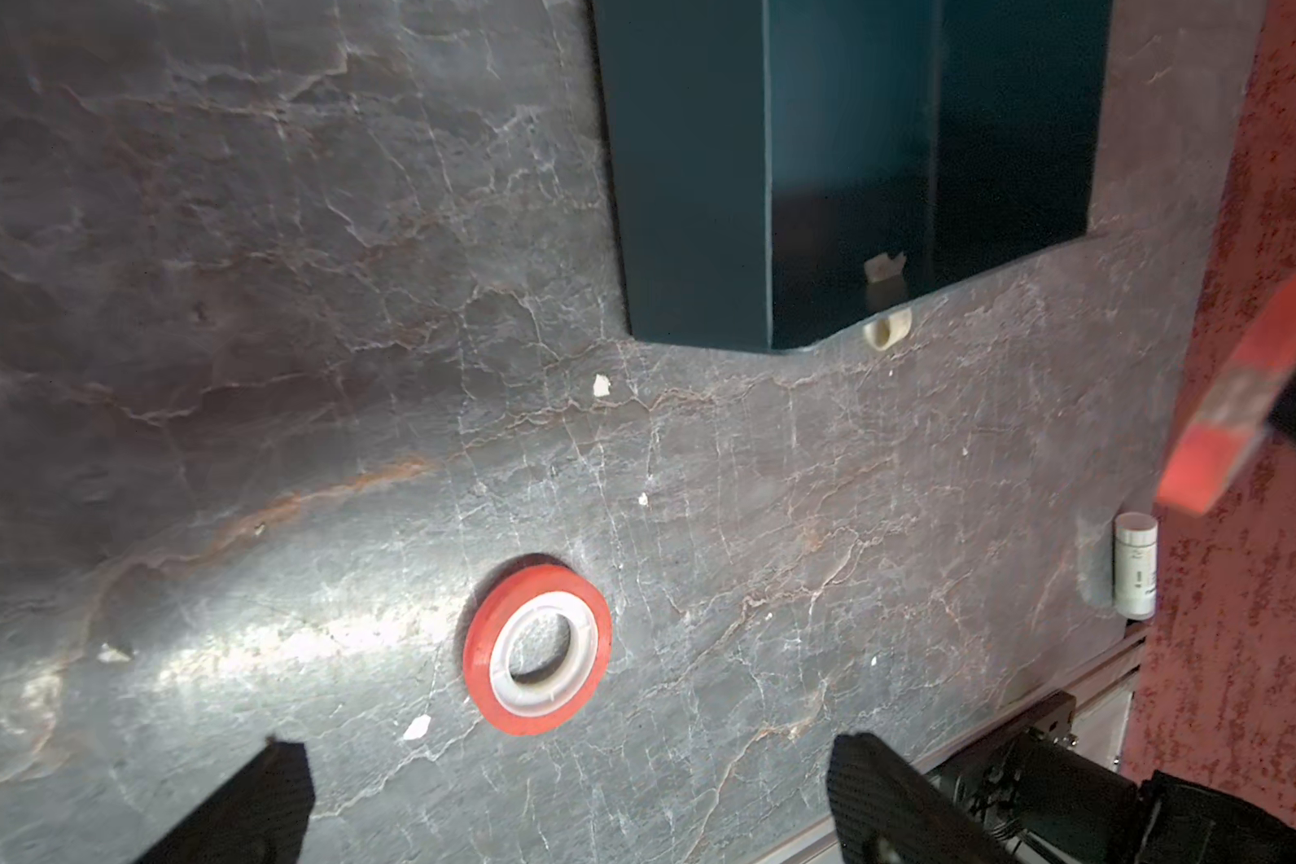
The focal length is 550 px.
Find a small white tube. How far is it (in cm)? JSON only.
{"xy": [1133, 526], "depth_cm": 46.3}
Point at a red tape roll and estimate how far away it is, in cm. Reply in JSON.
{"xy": [541, 590], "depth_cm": 17.5}
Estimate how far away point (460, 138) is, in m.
0.148
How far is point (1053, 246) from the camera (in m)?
0.191
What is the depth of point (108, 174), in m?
0.113
